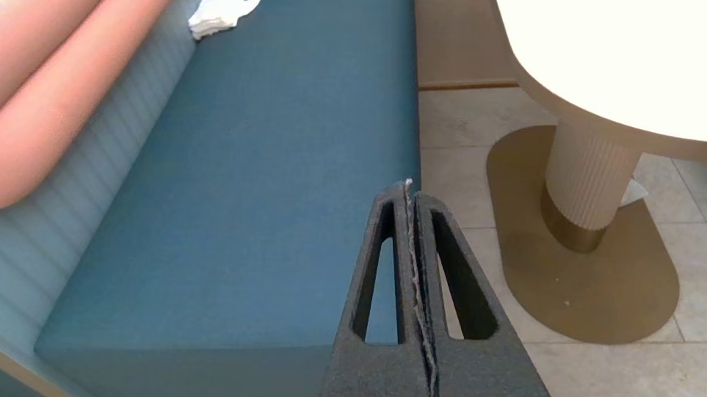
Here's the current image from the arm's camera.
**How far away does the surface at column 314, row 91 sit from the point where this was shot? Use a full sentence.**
In camera coordinates, the surface at column 314, row 91 has a depth of 0.898 meters.

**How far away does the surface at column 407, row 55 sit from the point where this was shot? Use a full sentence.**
In camera coordinates, the surface at column 407, row 55 has a depth of 0.967 meters.

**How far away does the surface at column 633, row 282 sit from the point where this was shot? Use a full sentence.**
In camera coordinates, the surface at column 633, row 282 has a depth of 1.077 meters.

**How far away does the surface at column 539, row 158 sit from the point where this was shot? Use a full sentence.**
In camera coordinates, the surface at column 539, row 158 has a depth of 1.381 meters.

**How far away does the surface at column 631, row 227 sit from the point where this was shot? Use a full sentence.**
In camera coordinates, the surface at column 631, row 227 has a depth of 1.180 meters.

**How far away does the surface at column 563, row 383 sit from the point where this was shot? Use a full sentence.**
In camera coordinates, the surface at column 563, row 383 has a depth of 0.938 meters.

